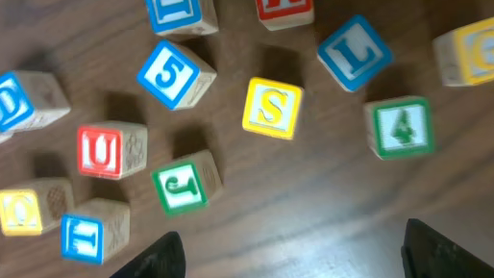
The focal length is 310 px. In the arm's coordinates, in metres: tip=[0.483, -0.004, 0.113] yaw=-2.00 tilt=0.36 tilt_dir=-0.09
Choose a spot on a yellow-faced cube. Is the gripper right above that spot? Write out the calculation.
Yellow-faced cube: at (274, 97)
Spot straight below the gripper: (307, 175)
Offset right in the picture ~ -0.017 m
Offset up in the picture ~ 0.052 m
Picture right, in the arm's axes = (cos(yaw), sin(yaw)) = (cos(-2.00), sin(-2.00)) = (-0.416, -0.909)
Picture up, in the arm's axes = (-sin(yaw), cos(yaw)) = (0.909, -0.416)
Move = offset right * picture right + offset up * picture up = -0.017 * (-0.416, -0.909) + 0.052 * (0.909, -0.416) = (0.054, -0.006) m
New position = tip + move = (0.483, -0.004) + (0.054, -0.006) = (0.537, -0.010) m
Distance to move = sqrt(0.054**2 + (-0.006)**2) = 0.054 m
Lined up (within 0.02 m)? 0.054 >= 0.02, so no
